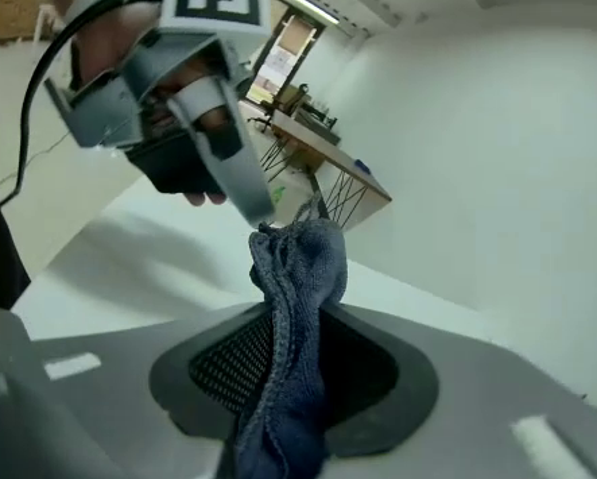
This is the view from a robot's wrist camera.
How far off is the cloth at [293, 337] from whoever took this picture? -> 10 centimeters.
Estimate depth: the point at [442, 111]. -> 105 centimeters.
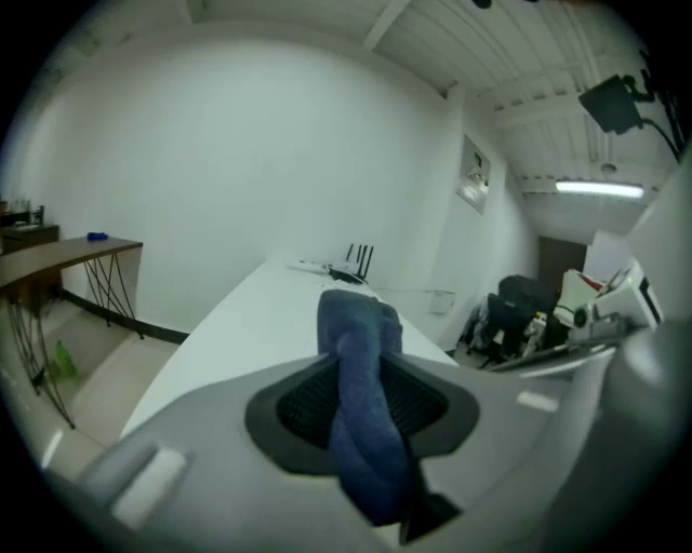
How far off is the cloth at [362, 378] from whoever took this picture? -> 10 centimeters.
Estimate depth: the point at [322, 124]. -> 79 centimeters.
